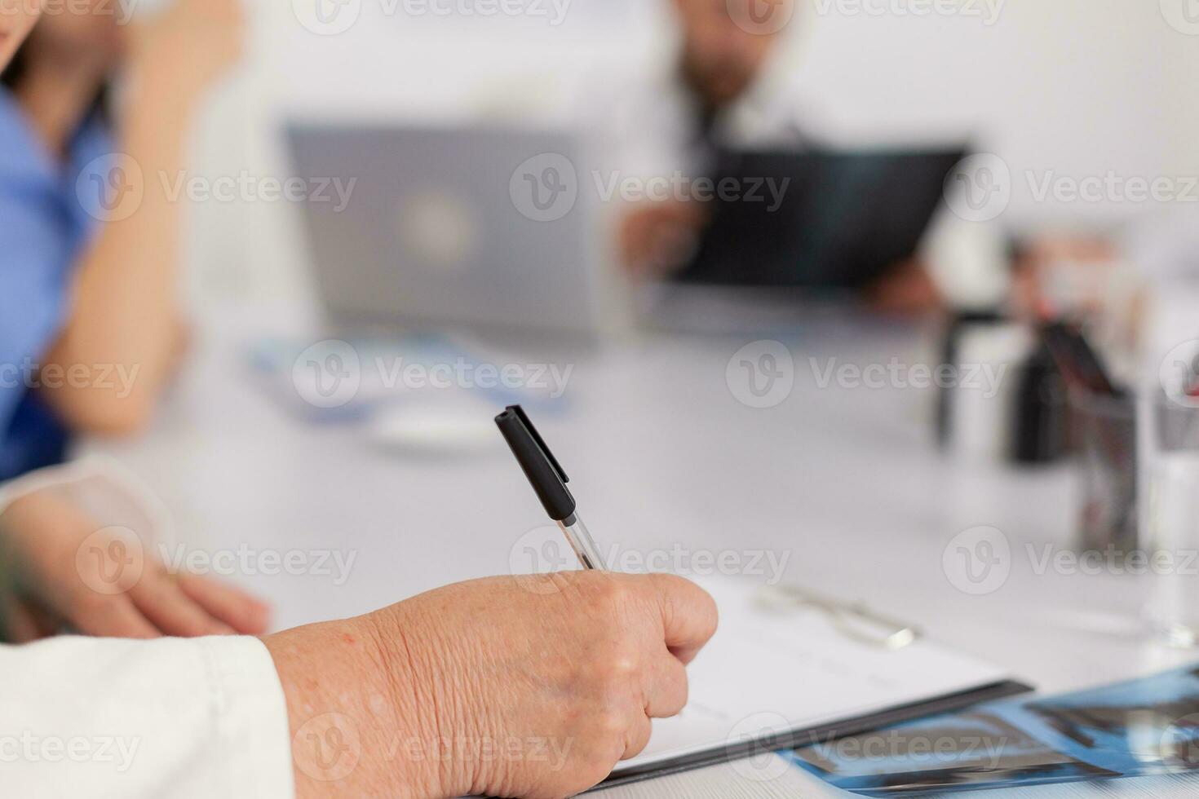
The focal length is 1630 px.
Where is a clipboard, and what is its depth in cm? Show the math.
Location: (814, 692)
Edge pixels: (599, 786), (1027, 686)
Span in pixels = sqrt((1027 - 599)^2 + (786 - 686)^2) = 440 px
Real span: about 18.2 cm
Distance from the camera = focal length * real span / span in pixels = 1630 * 18.2 / 440 = 67.4 cm
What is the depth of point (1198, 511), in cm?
76.6
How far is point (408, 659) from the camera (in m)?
0.60
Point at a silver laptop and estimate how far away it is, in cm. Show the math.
Location: (458, 229)
Edge pixels: (295, 174), (617, 270)
Span in pixels = sqrt((617 - 295)^2 + (270 - 174)^2) = 336 px
Real span: about 26.8 cm
Distance from the camera = focal length * real span / span in pixels = 1630 * 26.8 / 336 = 130.0 cm
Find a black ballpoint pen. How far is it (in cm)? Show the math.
Location: (548, 483)
Edge pixels: (507, 408), (599, 571)
Span in pixels = sqrt((599 - 507)^2 + (571 - 408)^2) = 187 px
Real span: about 7.3 cm
Distance from the camera = focal length * real span / span in pixels = 1630 * 7.3 / 187 = 63.6 cm
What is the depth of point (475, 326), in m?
1.40
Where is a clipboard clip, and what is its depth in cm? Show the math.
Location: (843, 617)
Edge pixels: (760, 589), (918, 640)
Span in pixels = sqrt((918 - 760)^2 + (640 - 589)^2) = 166 px
Real span: about 7.4 cm
Distance from the camera = focal length * real span / span in pixels = 1630 * 7.4 / 166 = 72.7 cm
